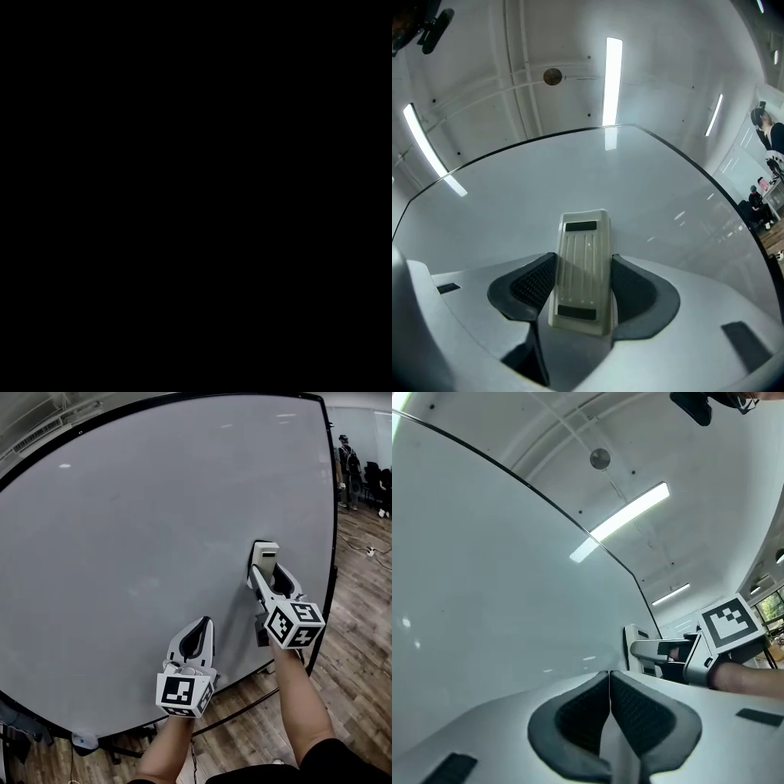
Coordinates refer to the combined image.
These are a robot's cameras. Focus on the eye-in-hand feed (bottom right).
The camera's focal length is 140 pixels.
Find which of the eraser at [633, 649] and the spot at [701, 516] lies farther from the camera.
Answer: spot at [701, 516]
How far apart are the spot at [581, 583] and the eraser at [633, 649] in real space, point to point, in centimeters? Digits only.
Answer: 14.8
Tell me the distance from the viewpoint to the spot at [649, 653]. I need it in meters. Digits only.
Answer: 0.169
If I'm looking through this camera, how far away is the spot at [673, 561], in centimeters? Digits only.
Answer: 389.2
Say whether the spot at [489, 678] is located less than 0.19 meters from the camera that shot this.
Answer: yes
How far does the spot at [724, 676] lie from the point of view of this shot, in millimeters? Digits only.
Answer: 80
